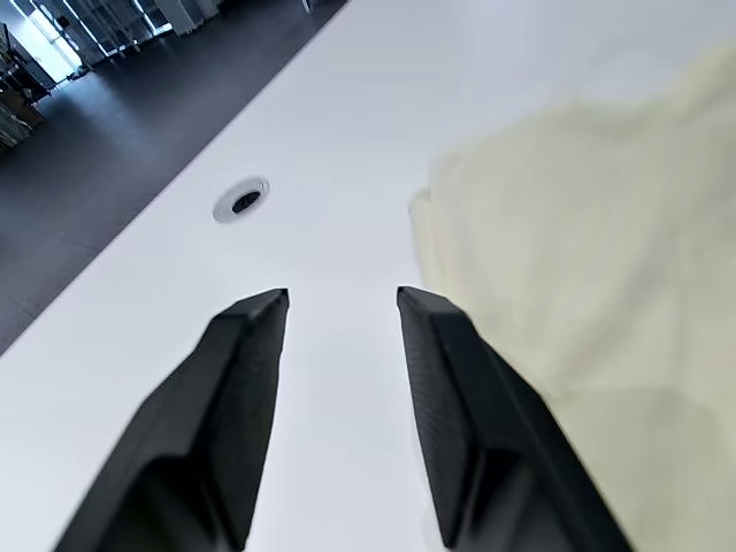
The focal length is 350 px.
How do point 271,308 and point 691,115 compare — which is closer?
point 271,308

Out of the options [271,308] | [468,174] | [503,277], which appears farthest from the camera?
[468,174]

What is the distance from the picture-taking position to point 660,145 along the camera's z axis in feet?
0.710

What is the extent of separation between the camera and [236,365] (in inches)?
2.56

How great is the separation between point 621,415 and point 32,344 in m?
0.508

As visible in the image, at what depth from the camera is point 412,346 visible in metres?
0.089

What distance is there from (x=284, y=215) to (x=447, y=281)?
0.645 ft

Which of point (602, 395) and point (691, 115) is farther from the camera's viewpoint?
point (691, 115)

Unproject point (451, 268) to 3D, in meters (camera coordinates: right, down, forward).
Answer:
(0.052, -0.016, 0.219)

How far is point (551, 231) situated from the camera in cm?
20.6

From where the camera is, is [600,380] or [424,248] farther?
[424,248]

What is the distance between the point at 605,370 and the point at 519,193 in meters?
0.135

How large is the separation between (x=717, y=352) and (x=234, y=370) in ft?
0.589

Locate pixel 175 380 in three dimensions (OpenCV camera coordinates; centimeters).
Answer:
(-3.4, 1.5, 6.2)

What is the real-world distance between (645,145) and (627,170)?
2.7 centimetres

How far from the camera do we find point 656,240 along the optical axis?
176 mm

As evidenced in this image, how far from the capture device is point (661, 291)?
6.31 inches

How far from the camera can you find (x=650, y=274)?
6.58 inches

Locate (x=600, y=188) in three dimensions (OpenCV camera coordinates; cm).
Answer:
(14.2, -6.4, 21.3)

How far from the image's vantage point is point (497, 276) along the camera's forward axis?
20.0 centimetres

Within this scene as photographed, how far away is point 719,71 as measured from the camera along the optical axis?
0.780 ft

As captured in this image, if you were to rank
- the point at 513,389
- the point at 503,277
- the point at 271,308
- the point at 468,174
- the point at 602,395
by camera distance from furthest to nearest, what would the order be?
the point at 468,174, the point at 503,277, the point at 602,395, the point at 271,308, the point at 513,389

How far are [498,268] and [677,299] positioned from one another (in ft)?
0.264
